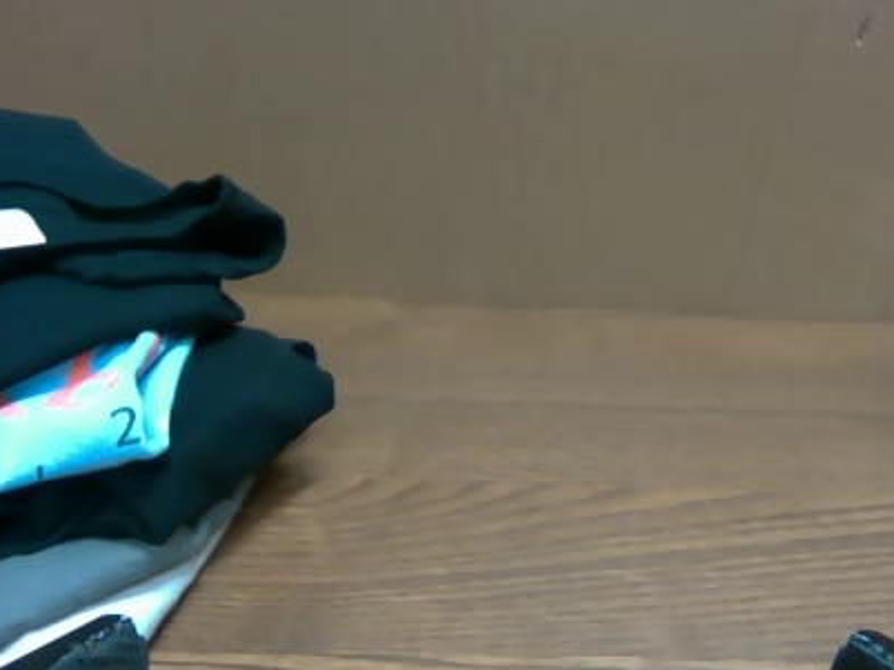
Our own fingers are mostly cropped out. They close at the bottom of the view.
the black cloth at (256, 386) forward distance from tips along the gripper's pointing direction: 227 millimeters.
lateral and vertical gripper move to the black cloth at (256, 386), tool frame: Left by 108 millimeters and down by 66 millimeters.
